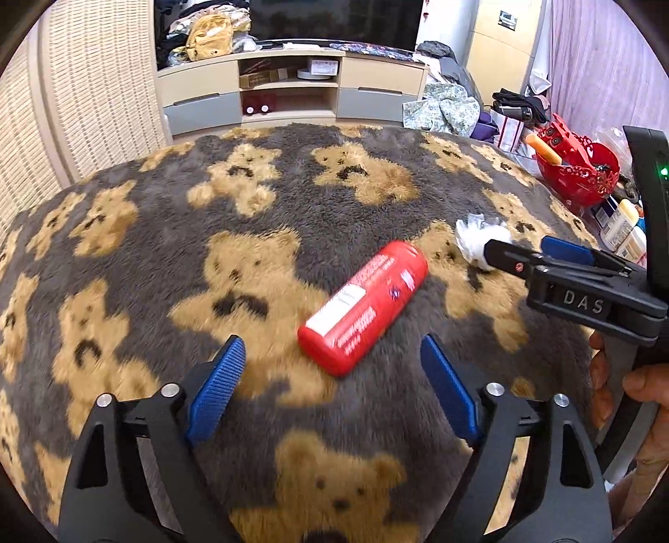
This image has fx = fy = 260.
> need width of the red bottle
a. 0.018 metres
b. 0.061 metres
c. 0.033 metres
c
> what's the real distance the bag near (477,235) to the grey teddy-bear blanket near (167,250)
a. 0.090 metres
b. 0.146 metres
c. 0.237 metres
c
